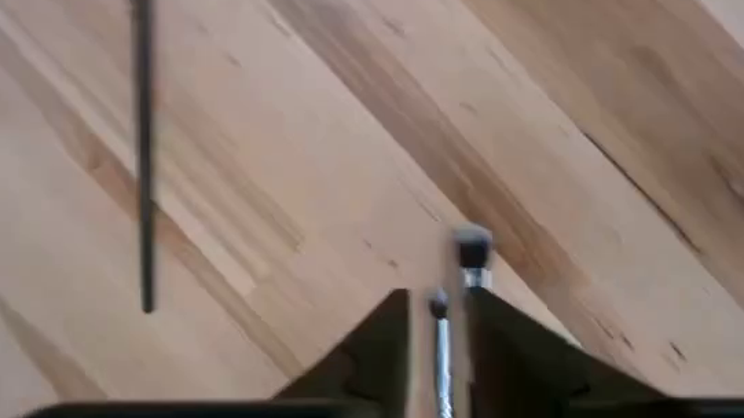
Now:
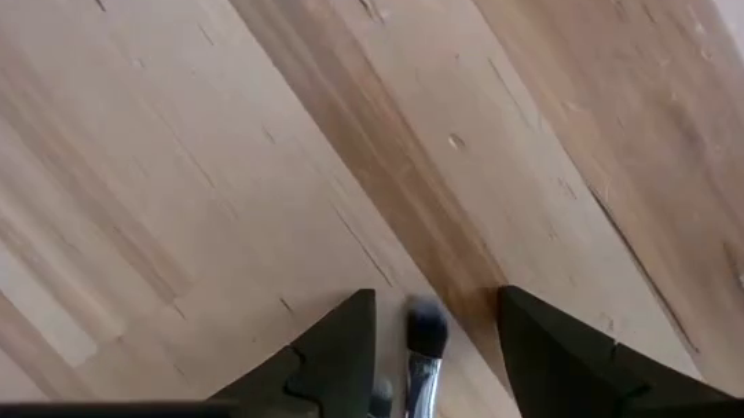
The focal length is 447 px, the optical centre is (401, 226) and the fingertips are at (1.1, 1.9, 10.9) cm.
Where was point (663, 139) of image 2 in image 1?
[638, 80]
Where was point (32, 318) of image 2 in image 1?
[219, 267]
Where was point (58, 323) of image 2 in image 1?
[231, 268]
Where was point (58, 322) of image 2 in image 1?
[231, 267]
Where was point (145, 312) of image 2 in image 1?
[281, 258]
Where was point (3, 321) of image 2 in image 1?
[204, 269]
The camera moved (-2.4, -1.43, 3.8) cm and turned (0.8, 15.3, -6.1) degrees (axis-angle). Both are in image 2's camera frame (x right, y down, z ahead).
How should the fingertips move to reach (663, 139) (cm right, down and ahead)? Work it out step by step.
Same point in image 1: (638, 80)
Lens distortion: small
With the camera's turn undone = (638, 80) rotated by (-0.8, -15.3, 6.1) degrees = (513, 118)
Shift in x = 513 − 663 = -150 px
Pixels from centre = 513 − 401 = 112 px
Depth = (focal length × move right − pixels from centre × move ahead) ÷ shift = (447 × (-2.4) − 112 × 3.8) ÷ (-150) = (-1072.8 − 425.6) ÷ (-150) = -1498.4 ÷ (-150) = 10.0 cm
Right of the camera = (x − centre x) × depth ÷ focal length = (663 − 401) × 10.0 ÷ 447 = 5.9 cm
Down from the camera = (y − centre y) × depth ÷ focal length = (139 − 226) × 10.0 ÷ 447 = -1.9 cm
From the fingertips = (right, down, depth) − fingertips = (5.9, -1.9, 10.0) − (1.1, 1.9, 10.9) = (4.8, -3.8, -0.9) cm
Is that point where the fingertips would close? no
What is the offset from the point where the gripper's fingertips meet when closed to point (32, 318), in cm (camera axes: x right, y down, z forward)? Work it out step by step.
Same point in image 1: (219, 267)
Lens distortion: small
With the camera's turn undone = (219, 267) rotated by (-0.8, -15.3, 6.1) degrees = (54, 251)
Shift in y = 251 − 318 = -67 px
Pixels from centre = 251 − 226 = 25 px
Depth = (focal length × move down − pixels from centre × move ahead) ÷ shift = (447 × (-1.43) − 25 × 3.8) ÷ (-67) = (-639.21 − 95) ÷ (-67) = -734.21 ÷ (-67) = 11.0 cm
Right of the camera = (x − centre x) × depth ÷ focal length = (32 − 401) × 11.0 ÷ 447 = -9.1 cm
Down from the camera = (y − centre y) × depth ÷ focal length = (318 − 226) × 11.0 ÷ 447 = 2.3 cm
From the fingertips = (right, down, depth) − fingertips = (-9.1, 2.3, 11.0) − (1.1, 1.9, 10.9) = (-10.2, 0.4, 0.1) cm
Is that point where the fingertips would close? no
